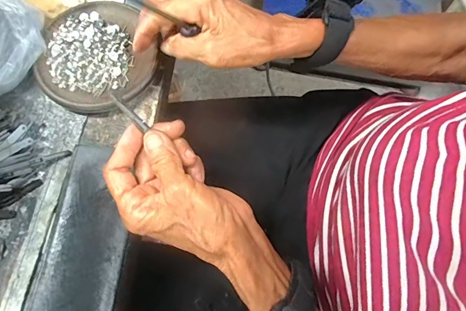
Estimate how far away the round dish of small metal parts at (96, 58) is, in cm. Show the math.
Edges: (34, 63), (158, 62)
True size ≈ 11.5 cm
Apparent size = √((158 - 34)² + (63 - 62)²) = 124 px
Focal length ≈ 360 px
Distance from the camera = focal length × true size / apparent size = 360 × 11.5 / 124 = 33.4 cm
